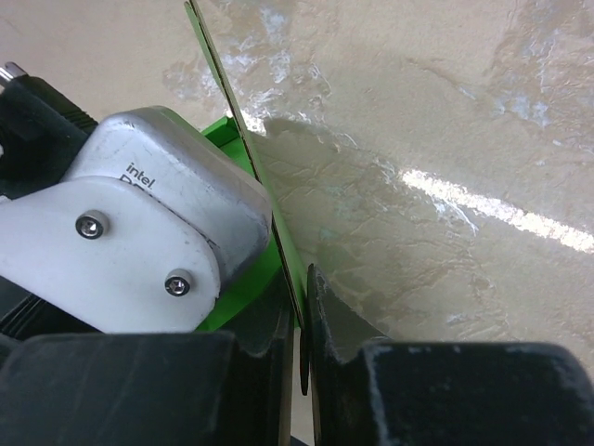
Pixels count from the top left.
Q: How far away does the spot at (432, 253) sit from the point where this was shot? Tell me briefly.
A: Approximately 0.204 m.
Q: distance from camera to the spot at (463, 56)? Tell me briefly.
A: Somewhere near 0.203 m.
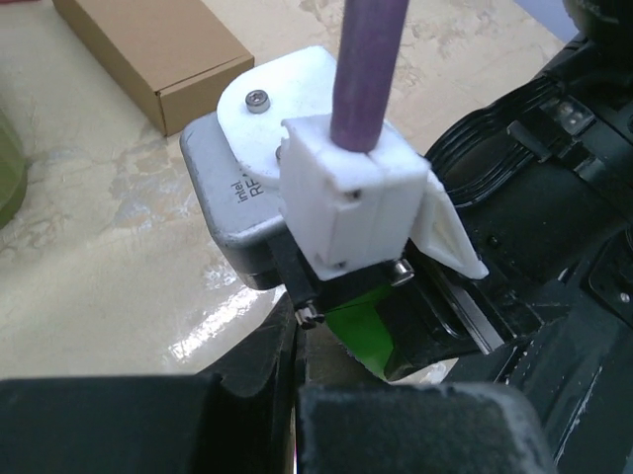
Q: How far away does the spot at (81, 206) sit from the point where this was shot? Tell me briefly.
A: Approximately 0.294 m.
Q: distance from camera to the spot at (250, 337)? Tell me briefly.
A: Somewhere near 0.099 m.
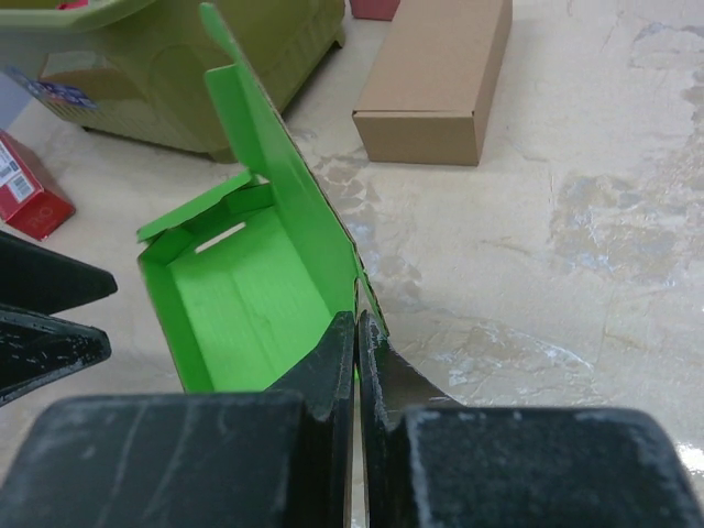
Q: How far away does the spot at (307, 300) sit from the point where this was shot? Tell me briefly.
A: Approximately 0.246 m.
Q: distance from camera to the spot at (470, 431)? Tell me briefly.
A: Somewhere near 0.032 m.
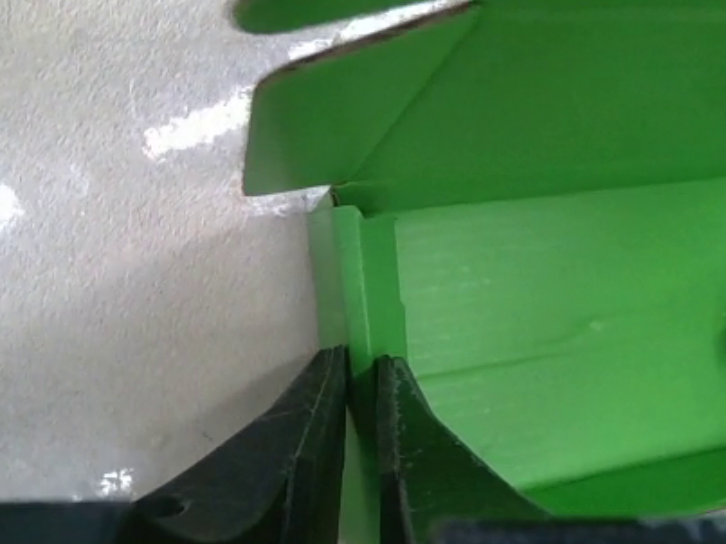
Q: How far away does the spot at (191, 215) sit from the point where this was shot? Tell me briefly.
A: Approximately 0.159 m.
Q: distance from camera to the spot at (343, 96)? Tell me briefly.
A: Somewhere near 0.091 m.
